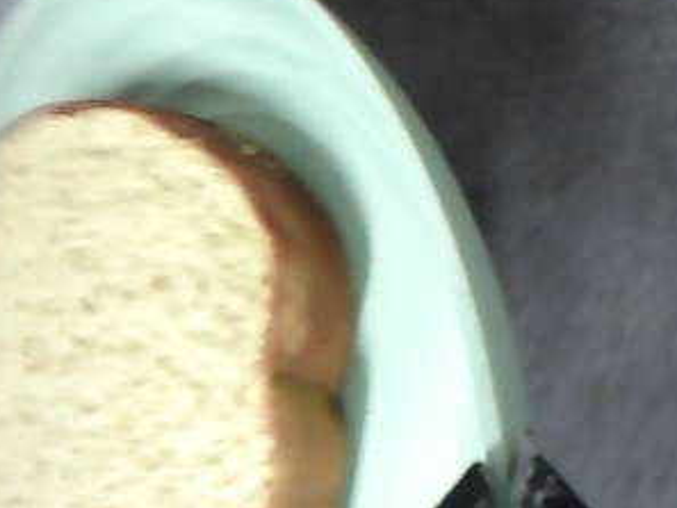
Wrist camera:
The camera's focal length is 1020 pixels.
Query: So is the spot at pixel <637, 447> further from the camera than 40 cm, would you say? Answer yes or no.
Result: no
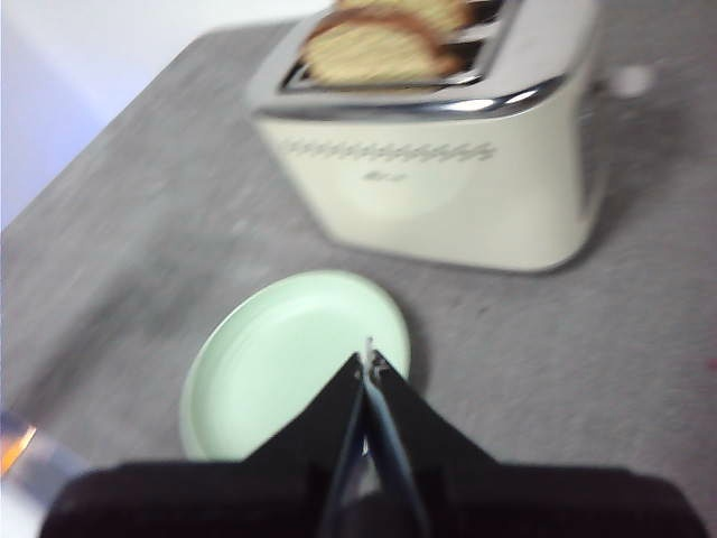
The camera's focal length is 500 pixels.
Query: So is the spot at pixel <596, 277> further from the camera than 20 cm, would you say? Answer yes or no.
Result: yes
